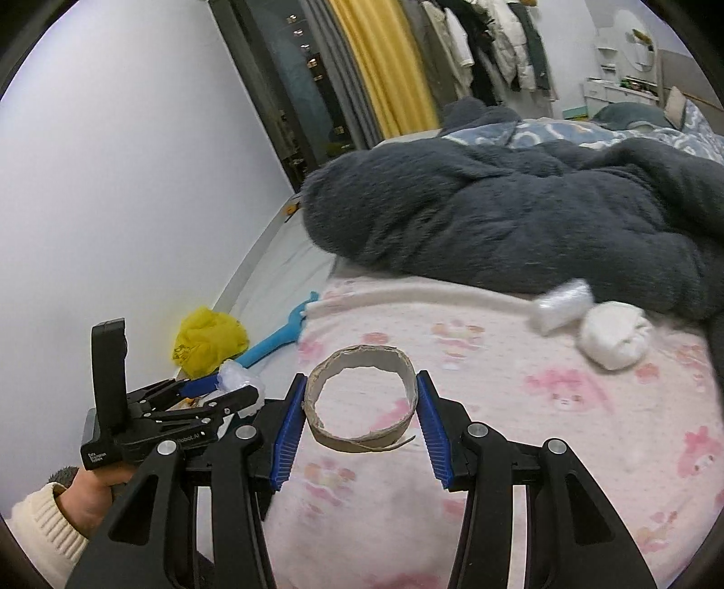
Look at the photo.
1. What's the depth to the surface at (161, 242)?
97.3 centimetres
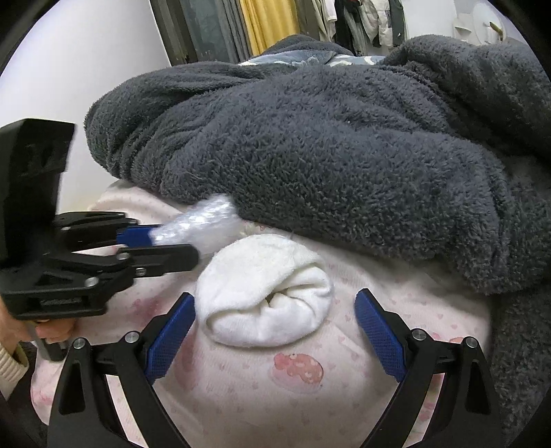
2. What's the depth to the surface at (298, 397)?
8.0 centimetres
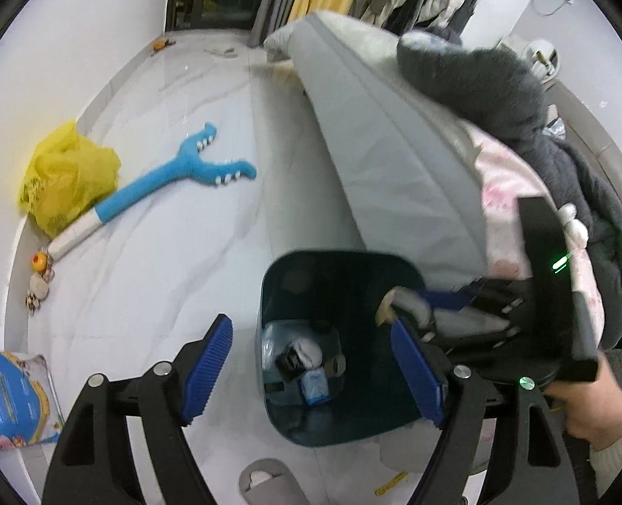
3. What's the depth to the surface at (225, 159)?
70.5 centimetres
